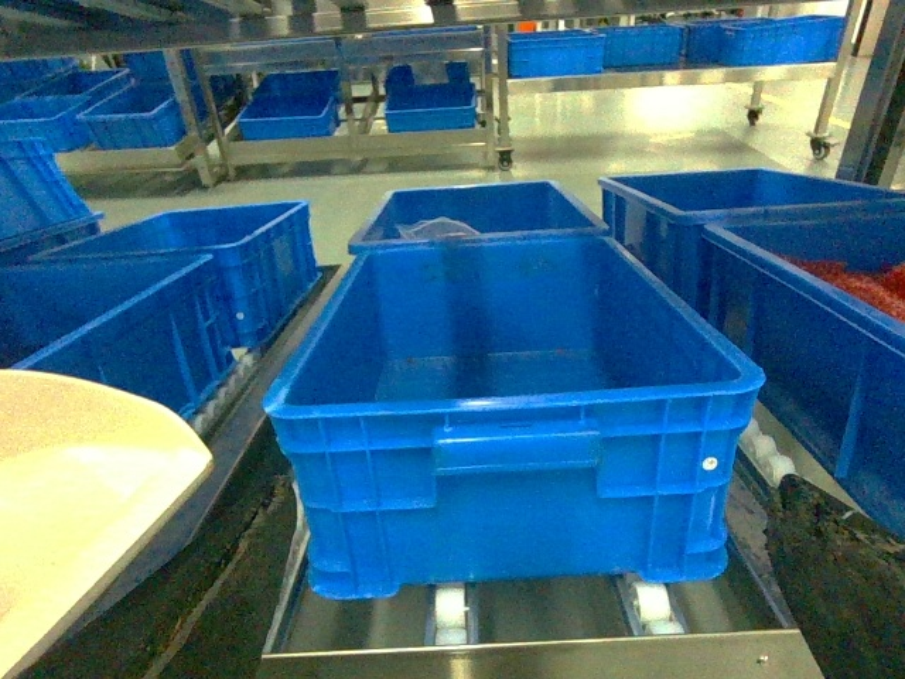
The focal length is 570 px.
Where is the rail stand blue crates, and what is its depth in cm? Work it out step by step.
Pixel: (516, 409)
Edges: (276, 427), (754, 401)
Apparent span = √((754 - 276)² + (427 - 401)²) = 479 px
Physical span ≈ 29.7 cm
Depth = focal length · physical span / apparent span = 570 · 29.7 / 479 = 35.3 cm
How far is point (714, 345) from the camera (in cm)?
40.1
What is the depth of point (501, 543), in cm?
39.8
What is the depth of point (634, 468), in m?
0.370
